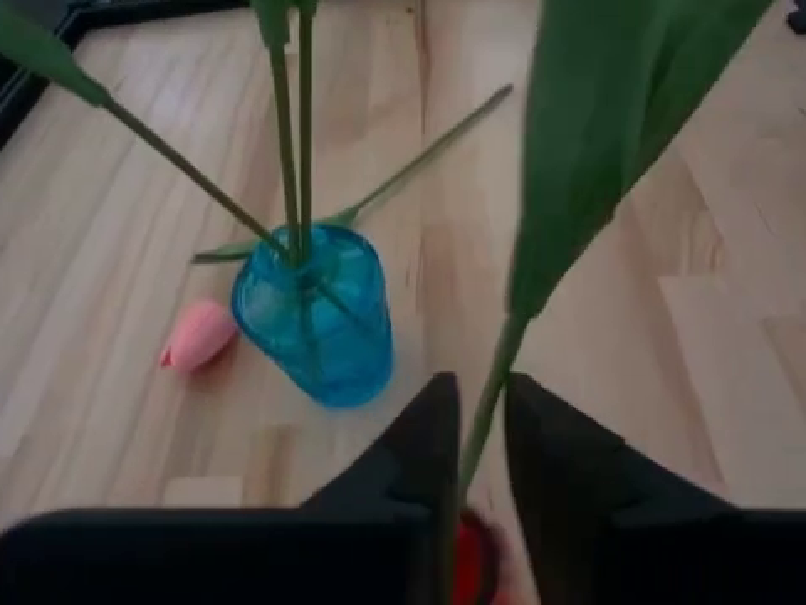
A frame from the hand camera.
Which one, the broad leaf at (36, 49) or the teal vase at (311, 308), is not the rightmost of the two? Answer in JSON.
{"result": "the broad leaf"}
Cutting a taut straight cable from the camera to each object, which object, the pink tulip at (204, 330) or the broad leaf at (36, 49), gets the shorter cable? Answer in JSON.
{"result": "the broad leaf"}
If you stood in front of the camera facing into its lens, which hand would be on the side of the pink tulip at (204, 330): right or left? Answer in JSON.
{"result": "right"}
Which is nearer the right edge of the frame, the broad leaf at (36, 49) or the teal vase at (311, 308)? Answer in JSON.
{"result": "the teal vase"}
